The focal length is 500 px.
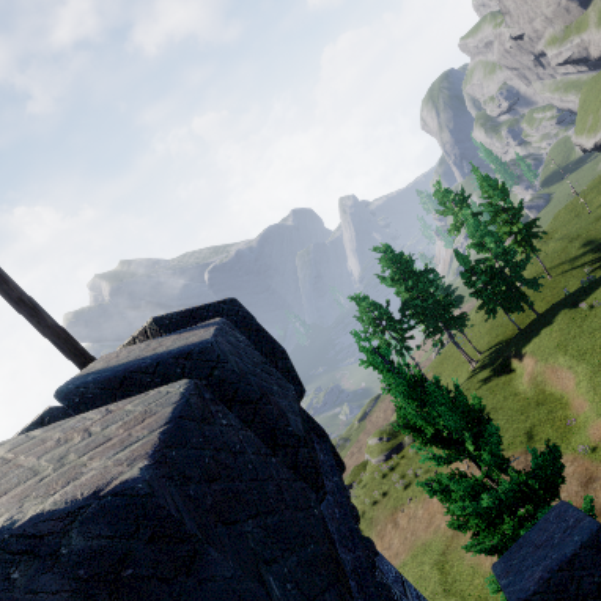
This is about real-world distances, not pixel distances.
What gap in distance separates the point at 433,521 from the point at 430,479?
68.8 ft

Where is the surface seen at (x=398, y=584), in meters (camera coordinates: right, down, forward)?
(1.50, 4.25, 7.32)

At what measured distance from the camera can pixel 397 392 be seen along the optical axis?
11.5m

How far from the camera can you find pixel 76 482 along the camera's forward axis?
208cm

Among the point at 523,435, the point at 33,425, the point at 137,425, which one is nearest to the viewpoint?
the point at 137,425

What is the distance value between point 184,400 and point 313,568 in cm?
109

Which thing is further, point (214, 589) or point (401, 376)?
point (401, 376)

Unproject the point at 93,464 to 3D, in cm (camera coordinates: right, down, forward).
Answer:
(-84, 68, 221)

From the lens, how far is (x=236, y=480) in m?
2.52

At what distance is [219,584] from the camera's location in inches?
78.4

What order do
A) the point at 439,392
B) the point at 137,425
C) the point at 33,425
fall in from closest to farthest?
1. the point at 137,425
2. the point at 33,425
3. the point at 439,392

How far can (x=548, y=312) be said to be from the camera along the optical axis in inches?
1447

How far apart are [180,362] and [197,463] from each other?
2157mm

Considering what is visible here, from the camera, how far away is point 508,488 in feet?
36.1

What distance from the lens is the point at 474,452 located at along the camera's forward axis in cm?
1150

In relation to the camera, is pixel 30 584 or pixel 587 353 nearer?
pixel 30 584

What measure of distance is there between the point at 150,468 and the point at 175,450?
0.81 feet

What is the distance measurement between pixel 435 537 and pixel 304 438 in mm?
30062

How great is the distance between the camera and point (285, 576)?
2.16 m

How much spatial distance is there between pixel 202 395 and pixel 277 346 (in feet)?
15.2

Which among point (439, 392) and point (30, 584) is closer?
point (30, 584)

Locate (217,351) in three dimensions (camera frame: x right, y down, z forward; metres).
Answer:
(-0.67, 0.44, 4.42)

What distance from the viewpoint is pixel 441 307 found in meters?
39.9
